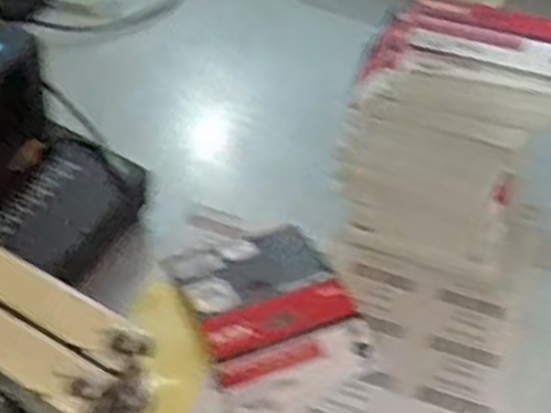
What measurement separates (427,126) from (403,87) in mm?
31

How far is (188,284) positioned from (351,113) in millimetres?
157

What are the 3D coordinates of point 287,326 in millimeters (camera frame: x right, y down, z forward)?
(7, 76, 523)

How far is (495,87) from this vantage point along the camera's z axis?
515 millimetres

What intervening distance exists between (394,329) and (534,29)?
0.213 metres

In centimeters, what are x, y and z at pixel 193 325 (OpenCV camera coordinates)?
(-5.2, 7.6, 51.7)

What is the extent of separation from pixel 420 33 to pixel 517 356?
215mm

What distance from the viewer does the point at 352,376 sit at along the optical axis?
512 mm

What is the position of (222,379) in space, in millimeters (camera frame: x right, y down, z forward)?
(-33, 106, 499)

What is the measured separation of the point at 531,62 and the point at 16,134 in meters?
0.333

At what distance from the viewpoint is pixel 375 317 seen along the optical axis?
1.783ft

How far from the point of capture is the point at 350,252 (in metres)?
0.586

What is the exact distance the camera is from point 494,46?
0.531 metres

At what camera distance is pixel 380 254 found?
584mm

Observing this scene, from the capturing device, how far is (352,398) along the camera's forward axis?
504 mm

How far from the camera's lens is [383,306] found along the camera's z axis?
1.821ft

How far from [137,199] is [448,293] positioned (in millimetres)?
221

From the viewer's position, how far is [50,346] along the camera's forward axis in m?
0.374
